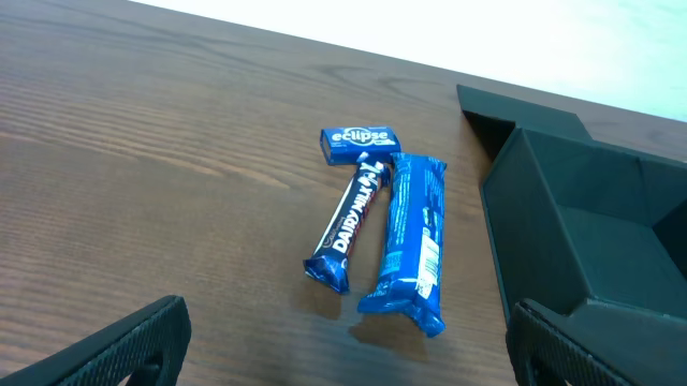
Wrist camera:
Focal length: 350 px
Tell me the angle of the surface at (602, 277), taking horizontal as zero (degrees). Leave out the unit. 1
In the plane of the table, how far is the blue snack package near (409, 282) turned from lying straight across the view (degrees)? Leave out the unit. 77
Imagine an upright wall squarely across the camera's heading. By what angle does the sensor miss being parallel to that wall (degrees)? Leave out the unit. 44
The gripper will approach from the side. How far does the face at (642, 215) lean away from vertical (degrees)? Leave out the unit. 0
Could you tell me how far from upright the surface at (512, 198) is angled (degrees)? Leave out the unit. 2
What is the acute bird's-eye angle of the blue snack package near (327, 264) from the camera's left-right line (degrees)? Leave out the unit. 72
